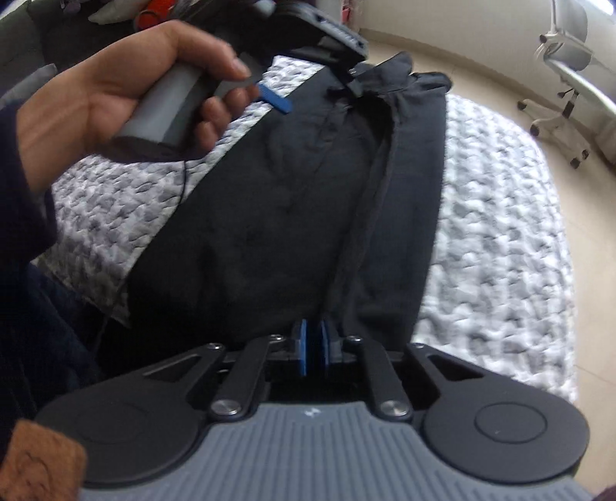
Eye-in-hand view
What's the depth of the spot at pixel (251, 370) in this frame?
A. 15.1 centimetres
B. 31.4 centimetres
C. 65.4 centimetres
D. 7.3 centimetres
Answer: D. 7.3 centimetres
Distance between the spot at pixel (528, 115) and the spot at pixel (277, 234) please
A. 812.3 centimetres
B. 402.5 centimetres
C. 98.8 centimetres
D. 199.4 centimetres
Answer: D. 199.4 centimetres
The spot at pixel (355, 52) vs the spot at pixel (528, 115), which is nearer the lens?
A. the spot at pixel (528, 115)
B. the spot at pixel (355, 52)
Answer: B. the spot at pixel (355, 52)
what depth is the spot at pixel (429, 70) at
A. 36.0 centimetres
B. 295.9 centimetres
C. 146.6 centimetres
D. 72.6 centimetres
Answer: C. 146.6 centimetres
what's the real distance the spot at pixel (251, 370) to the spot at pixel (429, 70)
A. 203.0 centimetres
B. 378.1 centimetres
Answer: A. 203.0 centimetres
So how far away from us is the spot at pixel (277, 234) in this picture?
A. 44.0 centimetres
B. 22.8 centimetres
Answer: B. 22.8 centimetres
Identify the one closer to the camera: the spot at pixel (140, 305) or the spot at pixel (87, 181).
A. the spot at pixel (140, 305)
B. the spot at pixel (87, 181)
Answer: A. the spot at pixel (140, 305)
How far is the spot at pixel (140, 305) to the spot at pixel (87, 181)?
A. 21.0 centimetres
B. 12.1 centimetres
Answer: A. 21.0 centimetres
